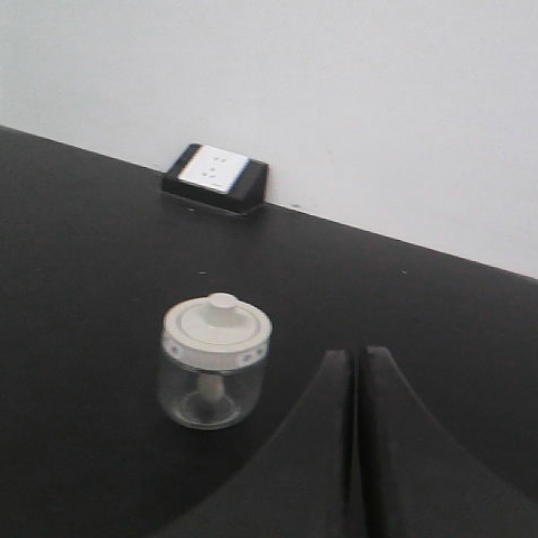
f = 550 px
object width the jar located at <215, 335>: 8 centimetres
